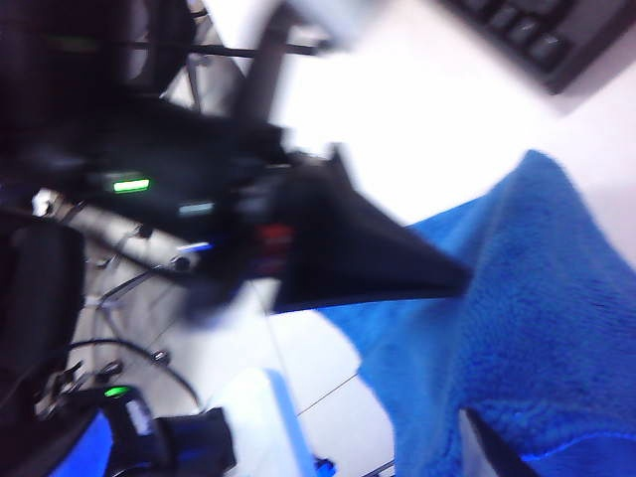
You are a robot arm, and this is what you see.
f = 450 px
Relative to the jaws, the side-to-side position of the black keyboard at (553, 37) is 13.9 centimeters to the right.
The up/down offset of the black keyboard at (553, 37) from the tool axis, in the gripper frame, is 4.3 centimeters up.
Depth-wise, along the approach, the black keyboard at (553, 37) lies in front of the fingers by 22.9 centimeters.
